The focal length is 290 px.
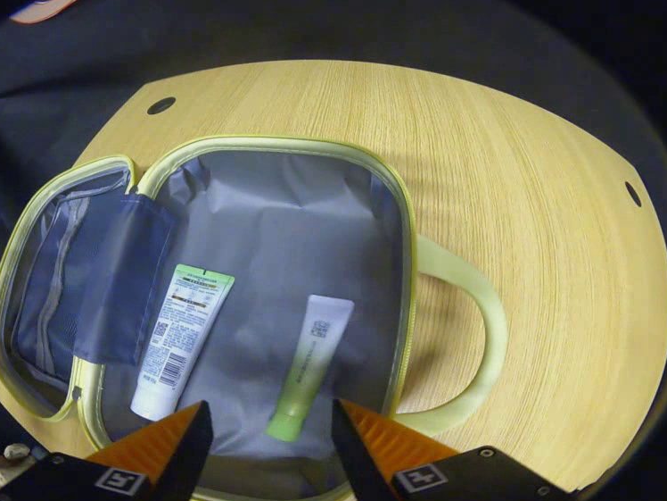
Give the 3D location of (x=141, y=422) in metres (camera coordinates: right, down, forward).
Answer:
(-0.141, 0.150, 0.146)

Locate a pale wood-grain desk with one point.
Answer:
(521,224)

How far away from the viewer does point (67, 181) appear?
0.726 feet

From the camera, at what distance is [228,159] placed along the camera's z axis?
0.749ft

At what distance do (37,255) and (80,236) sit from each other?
0.283ft

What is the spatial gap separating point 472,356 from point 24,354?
45.8 centimetres

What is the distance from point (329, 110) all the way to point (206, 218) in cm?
21.9

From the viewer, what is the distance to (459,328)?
227mm

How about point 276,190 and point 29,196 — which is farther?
point 29,196

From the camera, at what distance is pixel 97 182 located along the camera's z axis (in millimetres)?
231

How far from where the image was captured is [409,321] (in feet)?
0.485

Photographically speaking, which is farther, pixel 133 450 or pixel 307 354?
pixel 307 354

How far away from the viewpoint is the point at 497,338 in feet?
0.460

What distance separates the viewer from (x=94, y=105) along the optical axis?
1.338 ft

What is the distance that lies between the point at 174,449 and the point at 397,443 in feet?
0.298

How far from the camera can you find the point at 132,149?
32.4 cm

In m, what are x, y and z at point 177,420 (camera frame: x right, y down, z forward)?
(-0.071, 0.092, 0.100)

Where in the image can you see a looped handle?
[477, 313]
